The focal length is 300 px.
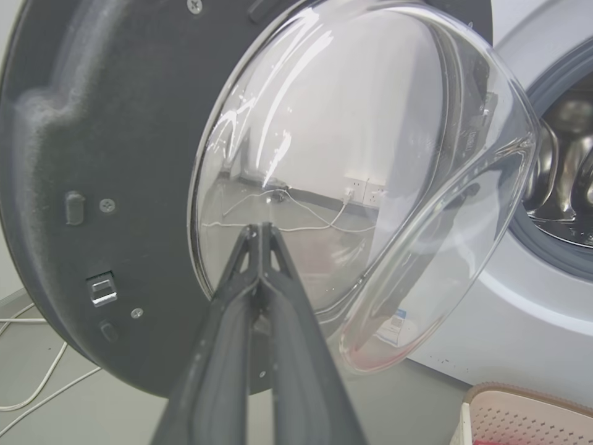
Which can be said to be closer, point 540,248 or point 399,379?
point 540,248

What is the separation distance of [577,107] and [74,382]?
47.27 inches

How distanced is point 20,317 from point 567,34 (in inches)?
46.00

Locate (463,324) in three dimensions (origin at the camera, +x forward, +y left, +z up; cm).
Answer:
(56.2, -29.3, -17.9)

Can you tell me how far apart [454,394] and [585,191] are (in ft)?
1.747

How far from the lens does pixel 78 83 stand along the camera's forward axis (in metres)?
0.095

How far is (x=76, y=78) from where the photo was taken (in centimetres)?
9.5

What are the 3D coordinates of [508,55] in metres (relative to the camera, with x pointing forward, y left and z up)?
(0.387, -0.264, 0.209)

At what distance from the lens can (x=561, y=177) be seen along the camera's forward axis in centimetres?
72.2

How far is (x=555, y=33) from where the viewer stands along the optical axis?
1.175 feet

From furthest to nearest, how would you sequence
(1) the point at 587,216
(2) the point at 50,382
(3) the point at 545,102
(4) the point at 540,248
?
1. (1) the point at 587,216
2. (2) the point at 50,382
3. (4) the point at 540,248
4. (3) the point at 545,102

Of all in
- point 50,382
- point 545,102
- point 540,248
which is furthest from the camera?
point 50,382

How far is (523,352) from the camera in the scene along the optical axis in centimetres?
53.6

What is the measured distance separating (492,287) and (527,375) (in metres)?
0.188

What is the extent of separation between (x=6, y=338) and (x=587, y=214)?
138.8cm

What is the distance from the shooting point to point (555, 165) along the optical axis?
2.337 ft

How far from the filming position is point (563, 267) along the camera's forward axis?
466 millimetres

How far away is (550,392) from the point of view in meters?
0.548

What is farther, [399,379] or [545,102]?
[399,379]

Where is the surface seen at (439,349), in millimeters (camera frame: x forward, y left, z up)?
(613, -274, -244)

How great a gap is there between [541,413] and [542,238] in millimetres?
269

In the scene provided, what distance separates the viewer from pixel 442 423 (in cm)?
58.0
